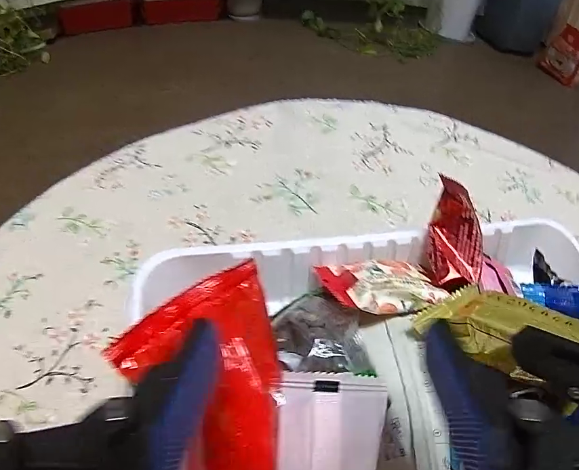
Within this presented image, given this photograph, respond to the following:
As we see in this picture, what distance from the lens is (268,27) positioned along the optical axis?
1.620 meters

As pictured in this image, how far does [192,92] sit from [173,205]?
1095mm

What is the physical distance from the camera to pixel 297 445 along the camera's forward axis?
0.134 metres

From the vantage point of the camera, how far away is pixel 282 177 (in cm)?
29.3

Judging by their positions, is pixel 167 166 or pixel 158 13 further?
pixel 158 13

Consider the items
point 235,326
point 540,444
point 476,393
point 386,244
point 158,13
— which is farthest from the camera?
point 158,13

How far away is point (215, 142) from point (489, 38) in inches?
80.28

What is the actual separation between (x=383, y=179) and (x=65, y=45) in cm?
172.0

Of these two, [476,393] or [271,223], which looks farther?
[271,223]

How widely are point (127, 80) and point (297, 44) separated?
67.0cm

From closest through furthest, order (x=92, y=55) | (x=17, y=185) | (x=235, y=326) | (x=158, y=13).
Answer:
(x=235, y=326), (x=17, y=185), (x=92, y=55), (x=158, y=13)

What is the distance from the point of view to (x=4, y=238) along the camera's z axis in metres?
0.238

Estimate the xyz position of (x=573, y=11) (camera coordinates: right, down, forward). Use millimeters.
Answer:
(1527, -1217, 1647)

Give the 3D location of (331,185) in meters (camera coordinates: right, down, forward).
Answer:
(0.029, -0.034, 0.289)

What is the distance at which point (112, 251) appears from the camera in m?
0.240

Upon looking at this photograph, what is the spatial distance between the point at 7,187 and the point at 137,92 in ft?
1.716

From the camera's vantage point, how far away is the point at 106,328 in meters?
0.206

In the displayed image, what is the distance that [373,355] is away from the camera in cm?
17.0

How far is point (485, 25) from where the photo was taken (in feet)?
5.815

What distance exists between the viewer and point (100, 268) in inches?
9.12

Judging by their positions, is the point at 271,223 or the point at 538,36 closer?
the point at 271,223

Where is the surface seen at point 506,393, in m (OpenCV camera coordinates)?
(0.047, 0.036, 0.079)

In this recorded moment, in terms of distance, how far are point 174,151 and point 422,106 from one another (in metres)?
1.192
